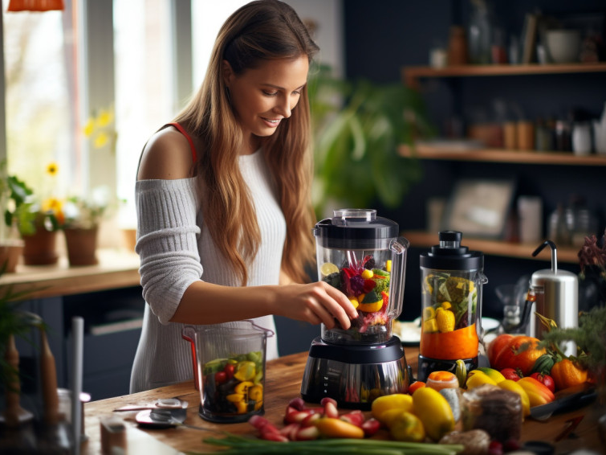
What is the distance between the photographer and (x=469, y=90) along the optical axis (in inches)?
164

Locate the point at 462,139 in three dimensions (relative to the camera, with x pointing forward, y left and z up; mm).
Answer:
(4076, -865, 476)

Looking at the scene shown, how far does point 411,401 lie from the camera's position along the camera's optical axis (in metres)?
1.34

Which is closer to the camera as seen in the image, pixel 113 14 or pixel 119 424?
pixel 119 424

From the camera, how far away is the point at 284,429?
4.14ft

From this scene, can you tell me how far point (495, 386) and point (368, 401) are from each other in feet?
0.86

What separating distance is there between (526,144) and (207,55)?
1720 millimetres

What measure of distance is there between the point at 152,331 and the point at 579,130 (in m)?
2.50

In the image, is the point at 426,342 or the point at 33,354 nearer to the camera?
the point at 33,354

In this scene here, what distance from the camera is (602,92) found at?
12.0 ft

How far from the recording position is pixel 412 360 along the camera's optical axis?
1.82 meters

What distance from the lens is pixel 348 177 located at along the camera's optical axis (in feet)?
13.4

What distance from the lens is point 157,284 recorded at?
1.57m

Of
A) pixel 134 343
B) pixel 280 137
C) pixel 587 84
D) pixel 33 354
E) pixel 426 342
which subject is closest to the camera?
pixel 33 354

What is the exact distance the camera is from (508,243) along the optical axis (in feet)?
12.6

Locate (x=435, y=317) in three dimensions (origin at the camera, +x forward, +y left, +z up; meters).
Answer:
(1.59, -0.28, -0.19)

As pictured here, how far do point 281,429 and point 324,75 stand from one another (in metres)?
3.18

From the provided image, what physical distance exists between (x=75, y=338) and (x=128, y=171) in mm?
2746

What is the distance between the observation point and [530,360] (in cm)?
161

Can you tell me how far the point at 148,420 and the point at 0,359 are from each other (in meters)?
0.33

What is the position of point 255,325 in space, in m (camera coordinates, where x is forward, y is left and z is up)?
(1.41, 0.09, -0.18)

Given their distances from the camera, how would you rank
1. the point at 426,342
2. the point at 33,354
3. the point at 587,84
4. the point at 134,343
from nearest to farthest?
the point at 33,354 → the point at 426,342 → the point at 134,343 → the point at 587,84

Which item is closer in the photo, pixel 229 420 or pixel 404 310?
pixel 229 420
